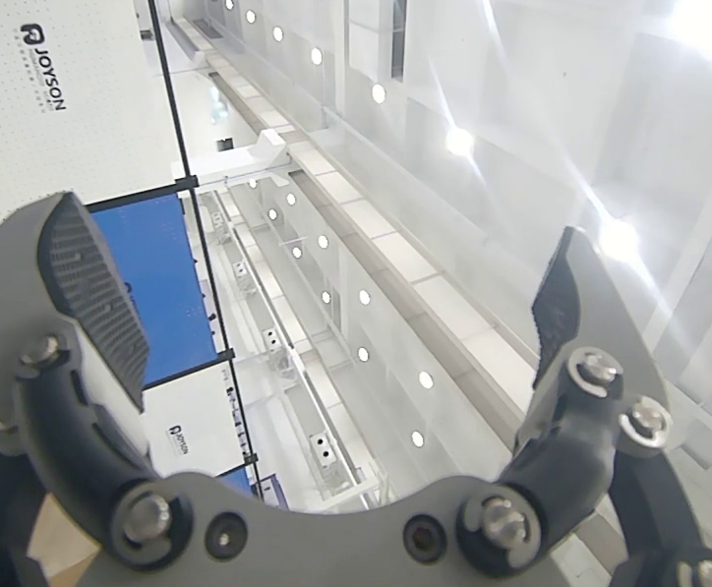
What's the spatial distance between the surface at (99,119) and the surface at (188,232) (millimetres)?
1017mm
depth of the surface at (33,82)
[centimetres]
185.2cm
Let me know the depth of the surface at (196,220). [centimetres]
274.9cm
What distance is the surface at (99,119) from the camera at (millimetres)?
2082mm
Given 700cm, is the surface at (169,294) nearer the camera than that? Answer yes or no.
Yes
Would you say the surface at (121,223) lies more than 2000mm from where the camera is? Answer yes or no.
Yes
